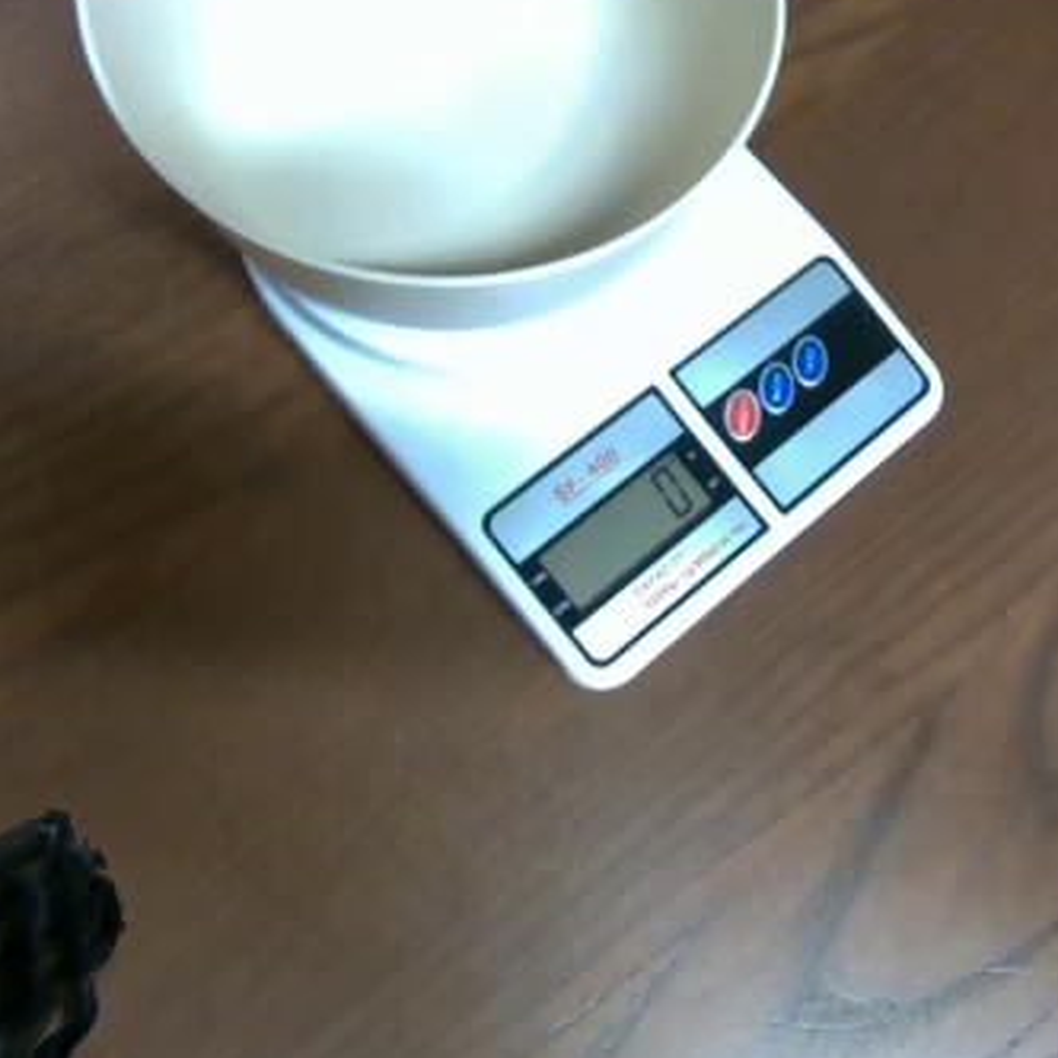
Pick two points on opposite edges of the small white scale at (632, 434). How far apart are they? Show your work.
Real size ≈ 15.2 cm
Edge pixels: (418, 493), (785, 191)
Size in pixels = √((785 − 418)² + (493 − 191)²) = 475 px
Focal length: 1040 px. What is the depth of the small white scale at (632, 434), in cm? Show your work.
Distance from the camera = focal length × real size ÷ size in pixels = 1040 × 15.2 ÷ 475 = 33.3 cm
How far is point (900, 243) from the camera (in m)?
0.36
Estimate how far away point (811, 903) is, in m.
0.30
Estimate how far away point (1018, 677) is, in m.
0.32
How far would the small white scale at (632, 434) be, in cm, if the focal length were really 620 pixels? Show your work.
Distance from the camera = focal length × real size ÷ size in pixels = 620 × 15.2 ÷ 475 = 19.8 cm
